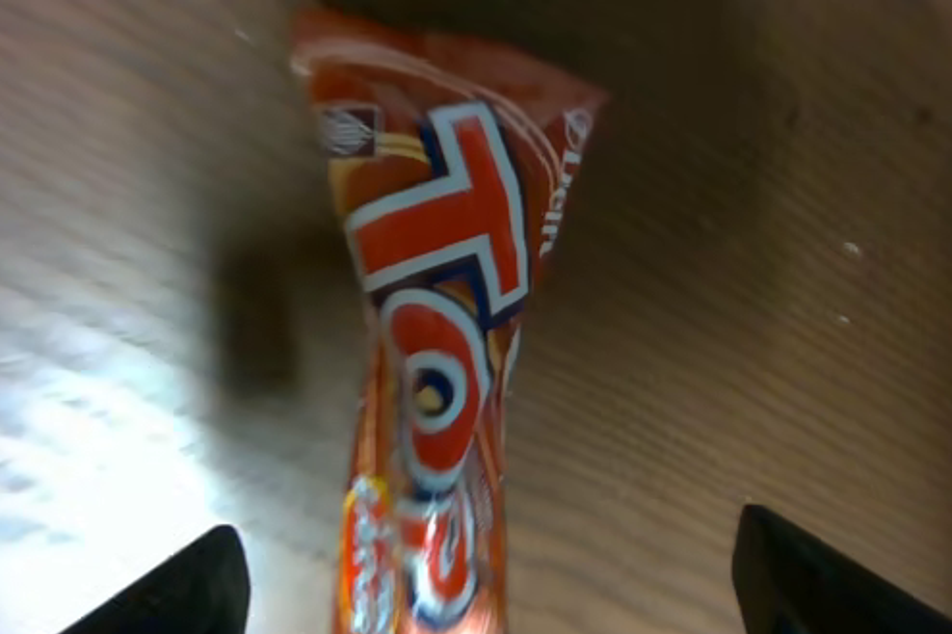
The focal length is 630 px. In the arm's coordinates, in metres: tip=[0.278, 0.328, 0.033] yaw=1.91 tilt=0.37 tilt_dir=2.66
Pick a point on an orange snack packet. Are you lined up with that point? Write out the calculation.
Orange snack packet: pixel (434, 386)
Spot straight below the gripper: (454, 534)
Gap right in the image ≈ -0.004 m
Gap up in the image ≈ 0.028 m
Image right, in the arm's axes = (cos(yaw), sin(yaw)) = (cos(1.91), sin(1.91)) = (-0.333, 0.943)
Image up, in the arm's axes = (-sin(yaw), cos(yaw)) = (-0.943, -0.333)
Move = gap right * image right + gap up * image up = -0.004 * (-0.333, 0.943) + 0.028 * (-0.943, -0.333) = (-0.025, -0.013) m
Target = tip + move = (0.278, 0.328) + (-0.025, -0.013) = (0.253, 0.315) m
Length of the move = sqrt((-0.025)^2 + (-0.013)^2) = 0.028 m
Lined up (within 0.02 m)? 0.028 >= 0.02, so no
